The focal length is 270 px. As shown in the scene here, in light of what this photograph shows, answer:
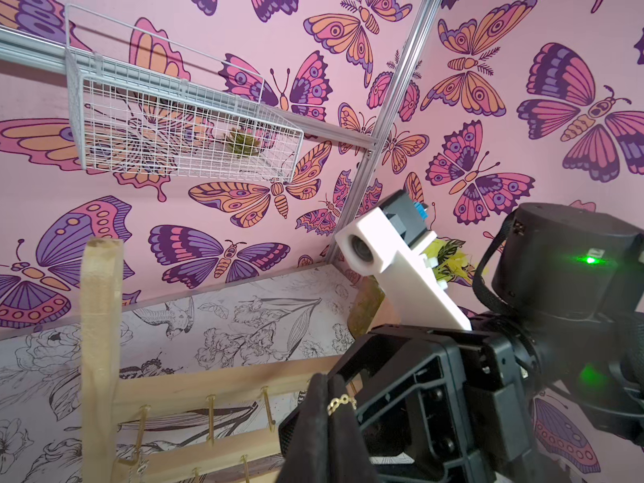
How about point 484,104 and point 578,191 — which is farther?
point 484,104

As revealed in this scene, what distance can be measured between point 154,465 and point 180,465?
1.8 centimetres

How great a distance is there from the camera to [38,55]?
325mm

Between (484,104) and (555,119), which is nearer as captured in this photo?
(555,119)

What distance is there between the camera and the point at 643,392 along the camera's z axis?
0.162 m

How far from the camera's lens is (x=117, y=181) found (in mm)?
460

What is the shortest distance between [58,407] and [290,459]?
0.505m

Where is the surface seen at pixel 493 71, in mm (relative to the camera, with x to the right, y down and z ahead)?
(383, -356, 587)

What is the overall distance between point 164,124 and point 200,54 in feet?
0.401

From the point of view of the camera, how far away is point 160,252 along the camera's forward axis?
0.568m

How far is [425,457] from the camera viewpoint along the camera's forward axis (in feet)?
0.429

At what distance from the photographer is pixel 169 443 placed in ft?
1.281

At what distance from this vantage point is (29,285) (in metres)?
0.453

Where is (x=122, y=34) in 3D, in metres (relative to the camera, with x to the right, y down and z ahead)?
(-0.277, -0.271, 0.378)

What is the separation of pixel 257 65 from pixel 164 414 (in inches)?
20.65

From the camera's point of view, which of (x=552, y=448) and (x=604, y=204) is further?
(x=552, y=448)

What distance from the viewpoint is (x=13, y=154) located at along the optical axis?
371 millimetres
